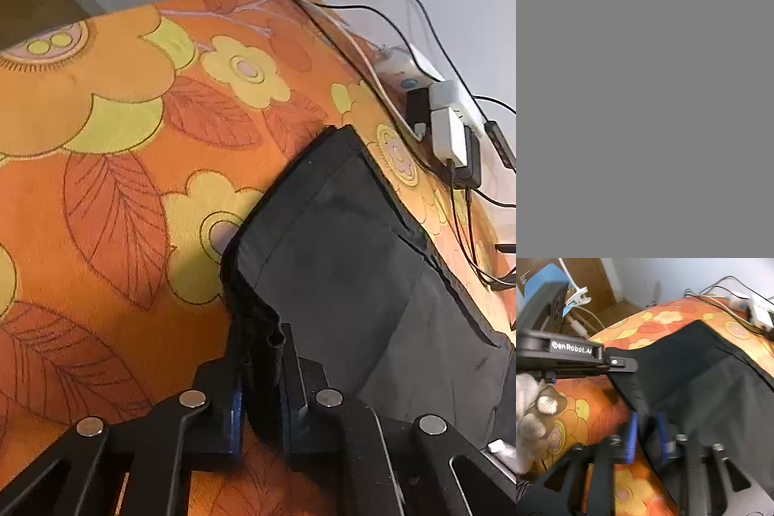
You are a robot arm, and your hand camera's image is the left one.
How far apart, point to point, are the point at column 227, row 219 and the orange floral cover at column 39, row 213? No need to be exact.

Somewhere around 8 centimeters.

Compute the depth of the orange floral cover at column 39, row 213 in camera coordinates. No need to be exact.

I'd say 10 centimeters.

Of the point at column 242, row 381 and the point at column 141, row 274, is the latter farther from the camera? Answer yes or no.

Yes

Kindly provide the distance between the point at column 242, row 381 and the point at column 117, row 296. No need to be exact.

I get 5 centimeters.

